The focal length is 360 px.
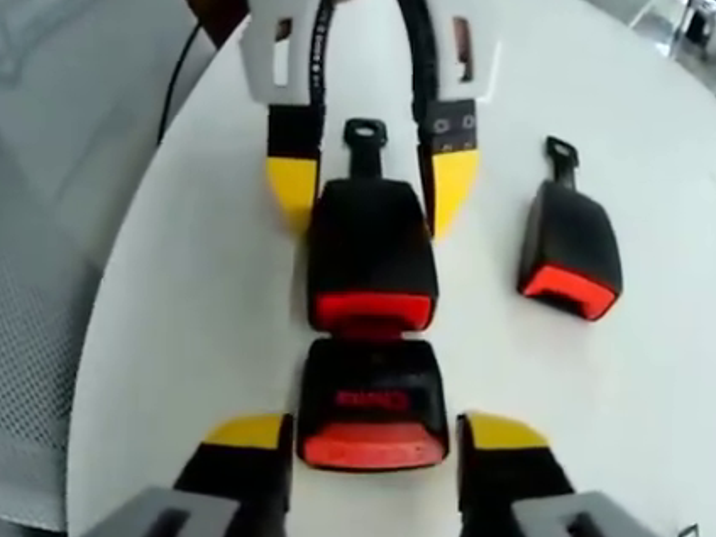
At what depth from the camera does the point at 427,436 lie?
0.330ft

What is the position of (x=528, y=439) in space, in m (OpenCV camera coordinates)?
(0.047, 0.048, 0.084)

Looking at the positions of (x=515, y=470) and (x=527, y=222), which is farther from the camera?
(x=527, y=222)

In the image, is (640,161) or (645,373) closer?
(645,373)

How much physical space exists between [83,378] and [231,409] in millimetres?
79

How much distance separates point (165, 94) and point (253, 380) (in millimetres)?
260

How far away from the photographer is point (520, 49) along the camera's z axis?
361 mm

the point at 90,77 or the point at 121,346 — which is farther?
the point at 90,77

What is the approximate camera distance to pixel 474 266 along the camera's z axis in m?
0.171

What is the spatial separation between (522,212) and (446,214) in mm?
69

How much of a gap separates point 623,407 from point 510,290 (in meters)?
0.087

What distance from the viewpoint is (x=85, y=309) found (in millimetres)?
160

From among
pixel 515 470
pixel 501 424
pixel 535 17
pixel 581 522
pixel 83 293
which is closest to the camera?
pixel 581 522

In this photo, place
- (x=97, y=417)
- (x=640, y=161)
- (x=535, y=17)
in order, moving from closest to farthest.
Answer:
(x=97, y=417), (x=640, y=161), (x=535, y=17)

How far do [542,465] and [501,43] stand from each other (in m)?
0.468

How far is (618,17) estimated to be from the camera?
0.880 metres

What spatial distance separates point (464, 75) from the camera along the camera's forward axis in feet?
0.401

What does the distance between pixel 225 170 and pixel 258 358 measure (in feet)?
0.399

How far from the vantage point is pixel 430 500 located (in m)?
0.112

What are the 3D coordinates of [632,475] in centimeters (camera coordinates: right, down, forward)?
(12.8, 9.9, 10.9)

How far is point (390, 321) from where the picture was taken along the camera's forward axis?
0.439ft

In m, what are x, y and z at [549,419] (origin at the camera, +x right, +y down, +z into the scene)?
(0.082, 0.065, 0.129)

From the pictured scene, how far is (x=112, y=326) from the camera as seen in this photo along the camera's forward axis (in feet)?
0.467
